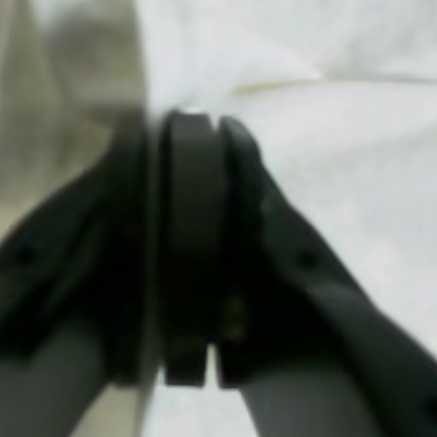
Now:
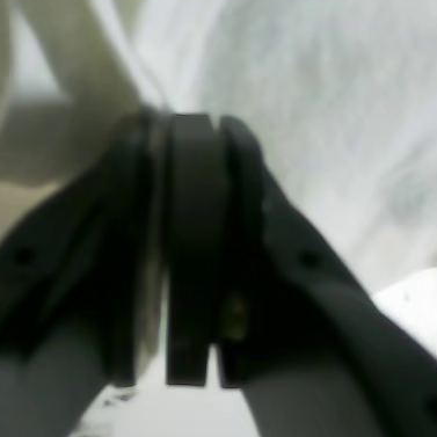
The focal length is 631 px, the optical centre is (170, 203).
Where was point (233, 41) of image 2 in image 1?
hidden
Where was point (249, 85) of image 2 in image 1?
hidden
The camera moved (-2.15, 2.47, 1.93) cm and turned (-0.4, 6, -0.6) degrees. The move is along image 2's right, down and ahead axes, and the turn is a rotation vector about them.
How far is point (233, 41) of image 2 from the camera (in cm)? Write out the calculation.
Match in image 1: hidden, so can't triangulate
Depth ≈ 13.9 cm
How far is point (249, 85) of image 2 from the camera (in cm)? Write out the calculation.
Match in image 1: hidden, so can't triangulate
Depth ≈ 14.0 cm
